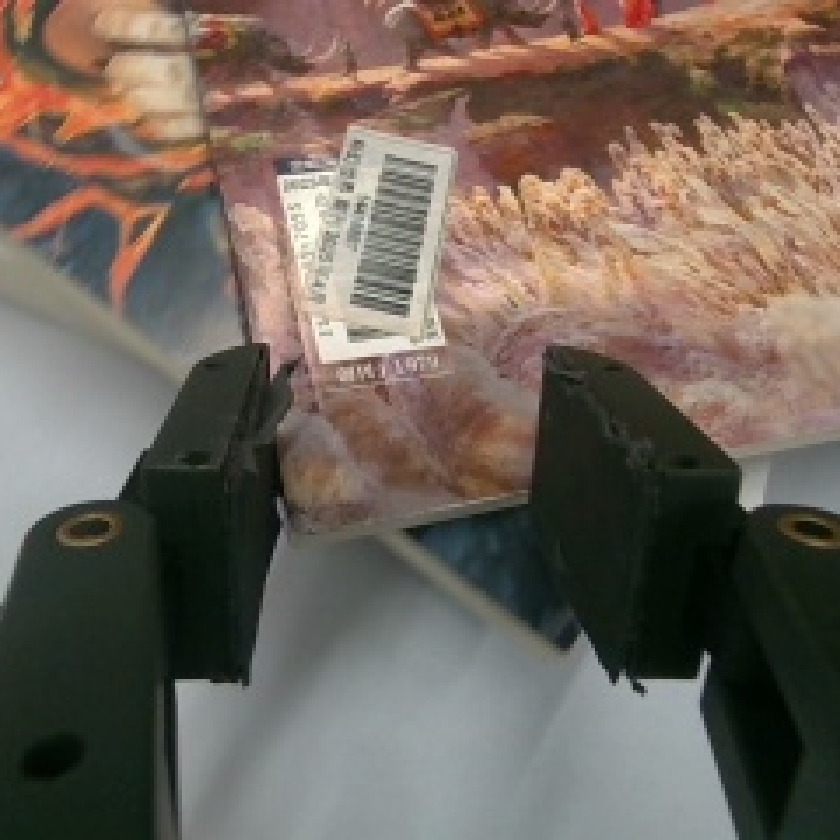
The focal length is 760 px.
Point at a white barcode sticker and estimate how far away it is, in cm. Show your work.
Location: (379, 253)
Edge pixels: (326, 220), (439, 243)
Size in the image = √((439 − 326)² + (243 − 220)²) = 115 px
Real size ≈ 1.8 cm
Depth = focal length × real size ÷ size in the image = 760 × 1.8 ÷ 115 = 11.9 cm
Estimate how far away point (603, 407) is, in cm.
8.4
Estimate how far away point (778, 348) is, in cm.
12.1
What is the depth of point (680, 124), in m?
0.142
